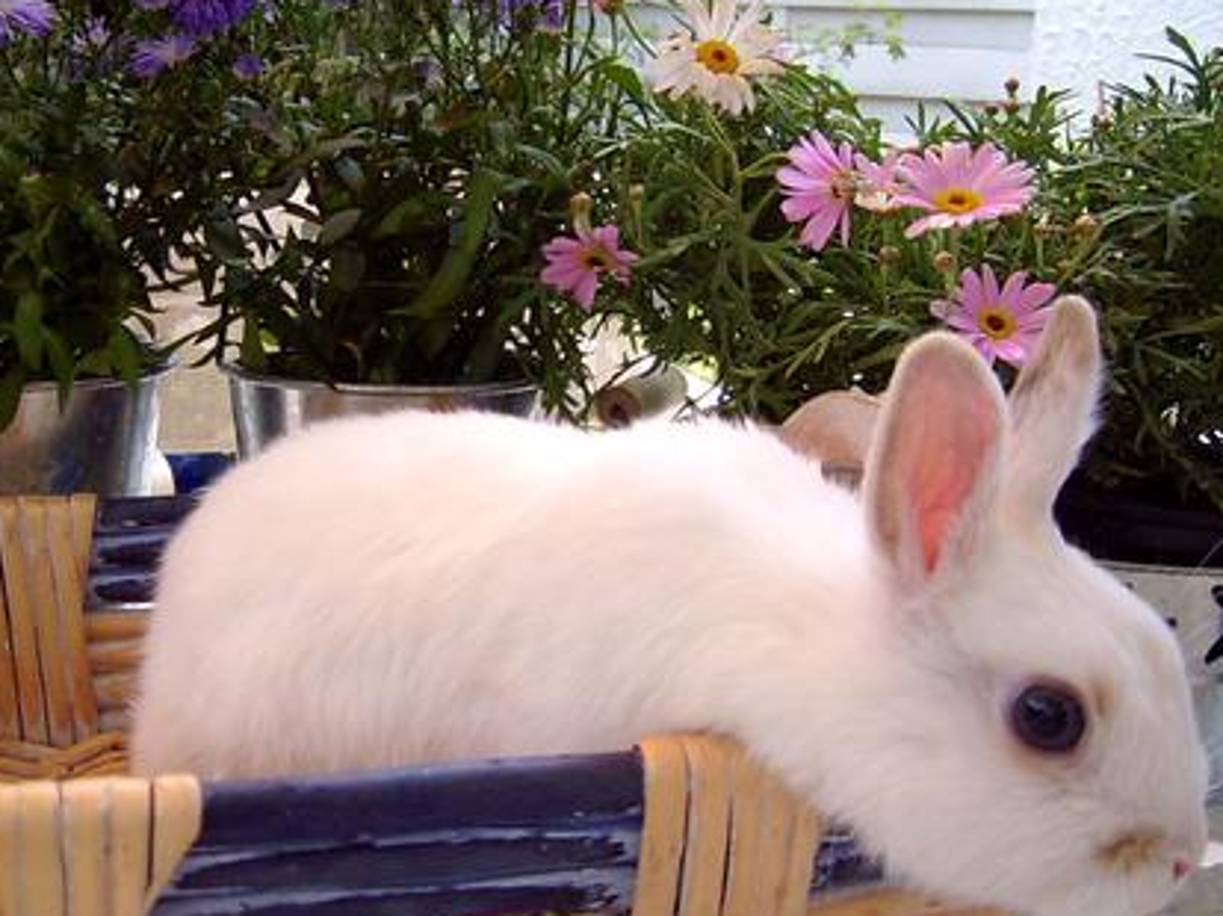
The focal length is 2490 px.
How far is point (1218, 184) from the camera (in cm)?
77.3
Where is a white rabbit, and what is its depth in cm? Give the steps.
Position in the image: (710, 627)
Edges: (160, 574), (1180, 672)
Size in the image = √((1180 - 160)² + (672 - 574)²) = 1025 px
Real size ≈ 26.1 cm
Distance = focal length × real size / size in the image = 2490 × 26.1 / 1025 = 63.4 cm
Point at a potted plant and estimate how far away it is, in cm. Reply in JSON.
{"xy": [988, 264], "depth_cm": 77.8}
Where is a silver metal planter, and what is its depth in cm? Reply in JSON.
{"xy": [16, 456], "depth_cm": 88.7}
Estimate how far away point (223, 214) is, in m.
0.898
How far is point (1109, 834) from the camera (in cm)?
59.2
